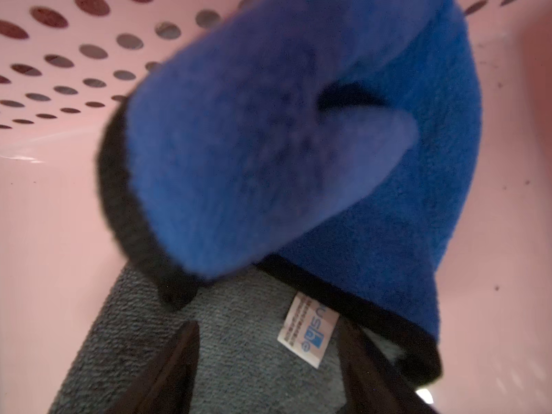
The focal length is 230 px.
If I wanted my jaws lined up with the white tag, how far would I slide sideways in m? Should be 0.02 m to the right.
